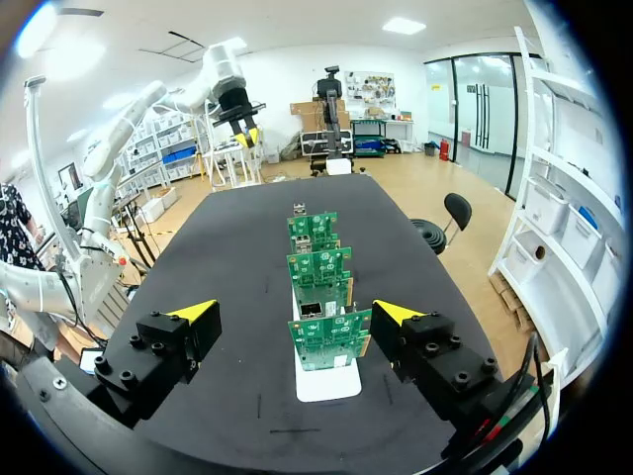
Find the distance between point (309, 113) and the camera.
A: 1.57 m B: 3.33 m C: 1.08 m D: 2.29 m
B
Which is more close to camera, point (150, 165) or point (295, 84)?
A: point (150, 165) B: point (295, 84)
A
Point (403, 234) and point (348, 105): which one is nearer to the camera?
A: point (348, 105) B: point (403, 234)
B
Could you tell me how far apart point (430, 197) and point (348, 105) really are?
A: 2.62 m B: 0.89 m C: 1.83 m D: 1.28 m
A
Which is closer to where the photo was taken from, point (430, 197) or point (289, 84)?
A: point (430, 197) B: point (289, 84)
A
Find the distance between point (150, 165) and point (289, 84).
A: 2.98 m B: 5.54 m C: 10.29 m D: 1.61 m
A
what is distance between point (295, 84) and point (403, 234)
A: 1.90 m B: 4.08 m
B
